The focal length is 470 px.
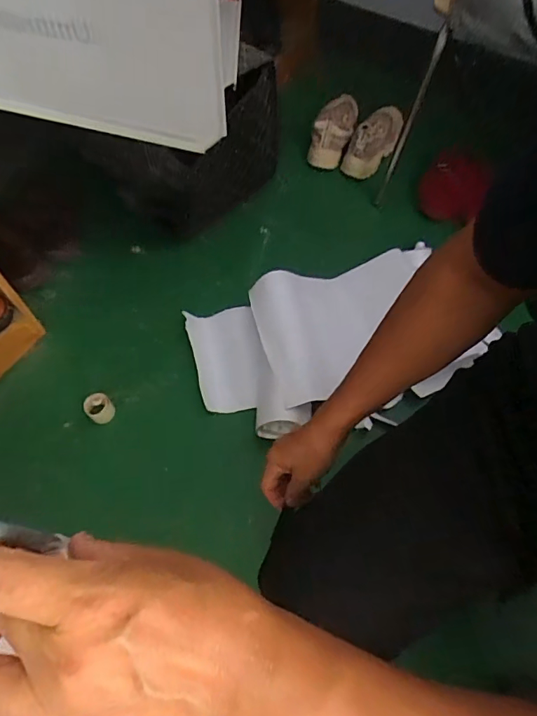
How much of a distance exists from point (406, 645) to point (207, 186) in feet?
3.181

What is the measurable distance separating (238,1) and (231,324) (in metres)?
0.721

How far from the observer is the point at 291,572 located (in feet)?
1.743

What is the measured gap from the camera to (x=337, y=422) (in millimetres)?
548

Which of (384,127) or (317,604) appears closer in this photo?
(317,604)

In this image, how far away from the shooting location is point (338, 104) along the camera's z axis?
129.8cm

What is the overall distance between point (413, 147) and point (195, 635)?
1109 mm

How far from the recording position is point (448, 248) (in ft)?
1.484

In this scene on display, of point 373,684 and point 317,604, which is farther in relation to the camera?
point 317,604

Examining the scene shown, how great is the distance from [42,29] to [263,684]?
0.563 meters

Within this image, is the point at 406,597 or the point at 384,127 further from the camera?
the point at 384,127

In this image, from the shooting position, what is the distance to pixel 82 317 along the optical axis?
3.598 ft

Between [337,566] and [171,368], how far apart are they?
0.526 meters

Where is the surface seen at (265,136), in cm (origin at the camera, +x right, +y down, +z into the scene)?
(-0.7, -51.2, 108.4)

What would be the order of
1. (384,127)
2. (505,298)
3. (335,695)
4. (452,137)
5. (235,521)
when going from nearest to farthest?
(335,695), (505,298), (235,521), (452,137), (384,127)

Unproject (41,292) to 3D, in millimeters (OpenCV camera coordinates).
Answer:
(-510, -147, 1050)

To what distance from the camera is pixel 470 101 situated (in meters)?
1.016

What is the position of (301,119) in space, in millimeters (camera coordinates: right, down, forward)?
(83, -606, 1189)

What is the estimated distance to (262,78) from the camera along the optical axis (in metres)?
0.961

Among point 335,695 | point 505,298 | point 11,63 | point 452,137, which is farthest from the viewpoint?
point 452,137

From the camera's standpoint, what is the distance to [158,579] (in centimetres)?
21.9

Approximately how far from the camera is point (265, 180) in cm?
117.8

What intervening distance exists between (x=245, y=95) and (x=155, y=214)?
34.9cm
